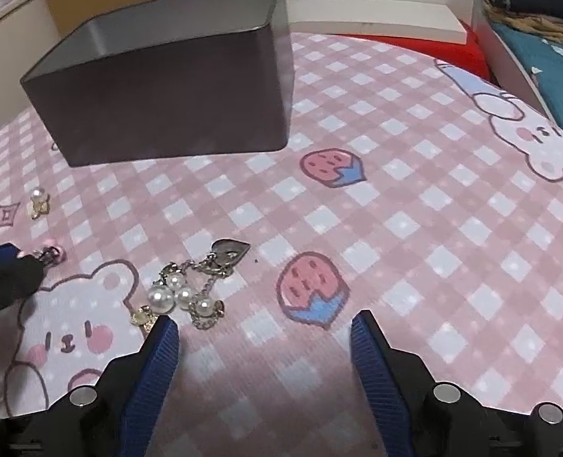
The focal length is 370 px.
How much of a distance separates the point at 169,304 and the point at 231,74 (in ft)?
0.34

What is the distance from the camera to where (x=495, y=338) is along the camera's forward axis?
0.381 feet

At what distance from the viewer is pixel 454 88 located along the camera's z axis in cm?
21.4

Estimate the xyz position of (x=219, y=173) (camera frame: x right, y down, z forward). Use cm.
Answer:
(-3.1, -2.8, 18.5)

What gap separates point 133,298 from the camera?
0.14 meters

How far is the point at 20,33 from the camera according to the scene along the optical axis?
0.65 m

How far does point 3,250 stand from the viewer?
0.14 m

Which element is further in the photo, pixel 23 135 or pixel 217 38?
pixel 23 135

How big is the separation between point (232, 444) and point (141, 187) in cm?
13.6

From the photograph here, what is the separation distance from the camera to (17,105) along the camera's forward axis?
69.6cm

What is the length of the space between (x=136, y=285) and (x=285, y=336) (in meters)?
0.07

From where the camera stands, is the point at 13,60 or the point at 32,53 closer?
the point at 13,60

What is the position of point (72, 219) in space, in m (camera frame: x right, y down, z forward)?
(-0.112, -0.005, 0.178)

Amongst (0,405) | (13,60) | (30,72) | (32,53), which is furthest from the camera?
(32,53)

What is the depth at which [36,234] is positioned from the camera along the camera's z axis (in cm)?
17.5

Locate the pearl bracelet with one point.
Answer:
[183,294]

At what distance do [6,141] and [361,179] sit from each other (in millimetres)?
291

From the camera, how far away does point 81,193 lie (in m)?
0.19
